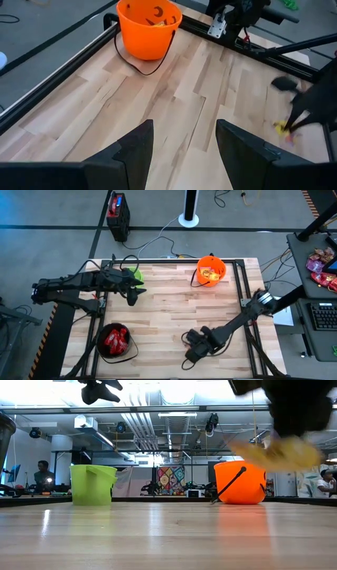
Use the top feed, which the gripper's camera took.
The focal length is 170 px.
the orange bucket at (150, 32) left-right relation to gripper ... left
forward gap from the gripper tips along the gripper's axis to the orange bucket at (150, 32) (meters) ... 0.368
